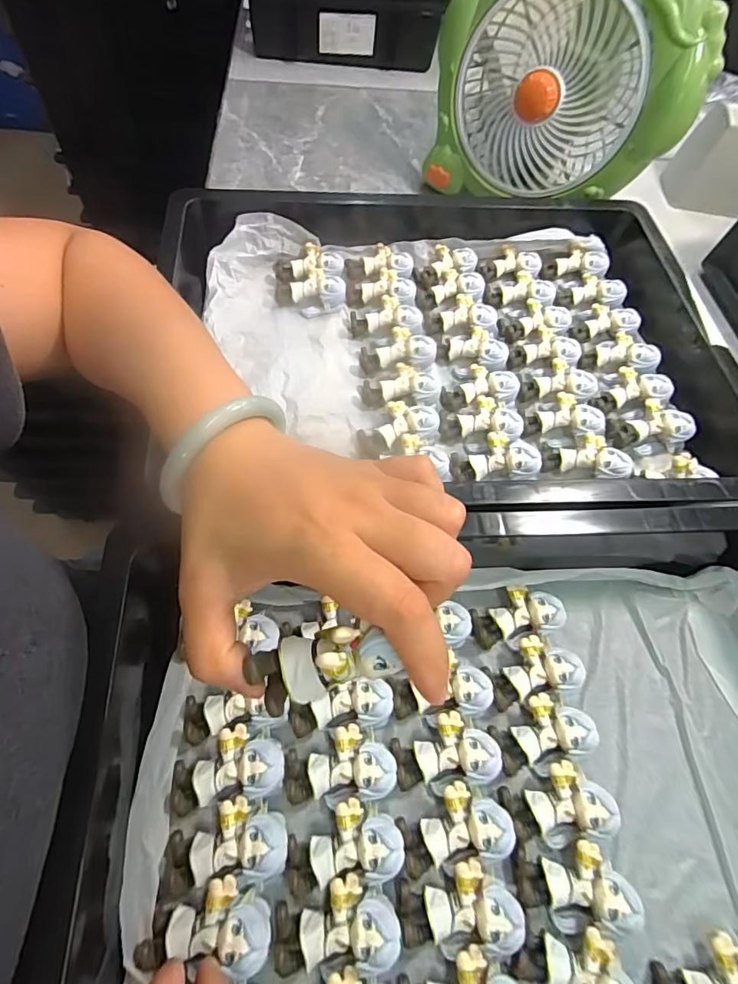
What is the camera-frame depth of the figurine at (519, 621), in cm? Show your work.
Edges: (473, 632), (564, 607)
Actual span across the line of sight ≈ 6.5 cm
Apparent span = √((564 - 473)² + (632 - 607)²) = 94 px
Focal length ≈ 490 px
Distance from the camera = focal length × actual span / apparent span = 490 × 6.5 / 94 = 33.9 cm
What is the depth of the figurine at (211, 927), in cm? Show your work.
Edges: (136, 946), (270, 946)
Actual span across the line of sight ≈ 6.8 cm
Apparent span = 270 - 136 = 134 px
Distance from the camera = focal length × actual span / apparent span = 490 × 6.8 / 134 = 24.9 cm
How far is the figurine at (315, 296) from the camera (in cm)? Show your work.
Edges: (276, 292), (345, 295)
Actual span across the line of sight ≈ 6.4 cm
Apparent span = √((345 - 276)² + (295 - 292)²) = 69 px
Distance from the camera = focal length × actual span / apparent span = 490 × 6.4 / 69 = 45.4 cm
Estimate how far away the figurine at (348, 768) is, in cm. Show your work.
Edges: (286, 765), (397, 765)
Actual span across the line of sight ≈ 6.5 cm
Apparent span = 397 - 286 = 111 px
Distance from the camera = focal length × actual span / apparent span = 490 × 6.5 / 111 = 28.7 cm
